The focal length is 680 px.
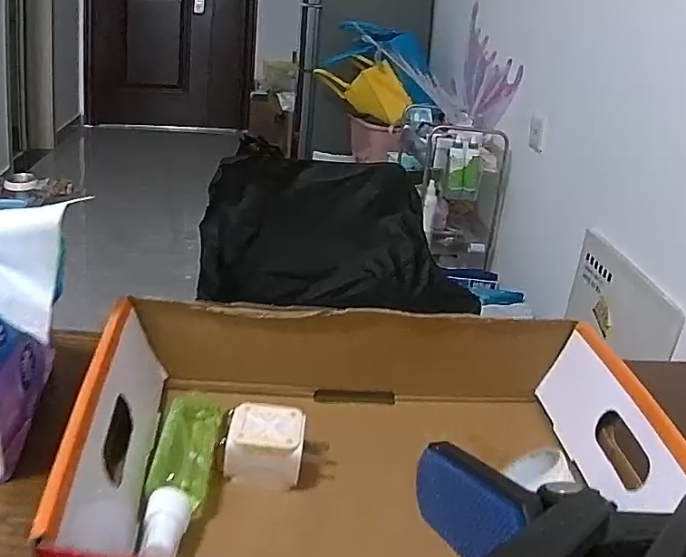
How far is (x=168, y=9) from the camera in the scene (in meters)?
4.210

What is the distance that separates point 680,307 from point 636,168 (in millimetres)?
321

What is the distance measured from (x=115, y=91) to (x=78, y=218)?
1931 mm

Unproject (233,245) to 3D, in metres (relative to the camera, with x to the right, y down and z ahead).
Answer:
(-0.230, -0.069, 1.416)

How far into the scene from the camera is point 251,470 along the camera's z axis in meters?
0.375

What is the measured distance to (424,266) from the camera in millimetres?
1473

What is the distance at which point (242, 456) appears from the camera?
37.0 cm

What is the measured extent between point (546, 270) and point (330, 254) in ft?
1.977

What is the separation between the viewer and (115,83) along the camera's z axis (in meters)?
4.351

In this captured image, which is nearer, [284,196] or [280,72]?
[284,196]

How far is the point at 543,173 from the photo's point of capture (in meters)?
1.772

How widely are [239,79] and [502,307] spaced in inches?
128.44

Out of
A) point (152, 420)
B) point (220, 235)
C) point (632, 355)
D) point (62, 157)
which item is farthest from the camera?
point (62, 157)

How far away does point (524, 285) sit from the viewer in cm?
185.5

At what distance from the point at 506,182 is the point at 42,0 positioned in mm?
2849

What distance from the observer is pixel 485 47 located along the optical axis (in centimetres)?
219.2

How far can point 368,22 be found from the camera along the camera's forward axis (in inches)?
110.02

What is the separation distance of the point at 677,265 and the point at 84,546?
1.175 metres

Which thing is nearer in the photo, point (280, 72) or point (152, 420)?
point (152, 420)

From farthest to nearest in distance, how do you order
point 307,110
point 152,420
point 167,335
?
1. point 307,110
2. point 167,335
3. point 152,420

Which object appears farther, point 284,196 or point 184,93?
point 184,93

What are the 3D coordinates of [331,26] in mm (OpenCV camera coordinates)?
(-21, -1066, 2756)

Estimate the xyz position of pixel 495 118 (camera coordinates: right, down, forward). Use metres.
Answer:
(0.504, -0.509, 2.119)
